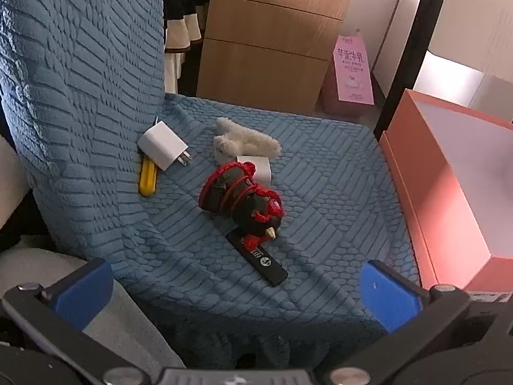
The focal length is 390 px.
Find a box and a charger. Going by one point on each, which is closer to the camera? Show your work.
Box: pixel (496, 218), depth ~ 52.0 cm
Charger: pixel (159, 142), depth ~ 46.5 cm
Comparison: 46.5 < 52.0
Closer: charger
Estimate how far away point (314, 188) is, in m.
0.508
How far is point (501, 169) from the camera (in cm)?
63.4
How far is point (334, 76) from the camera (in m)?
1.359
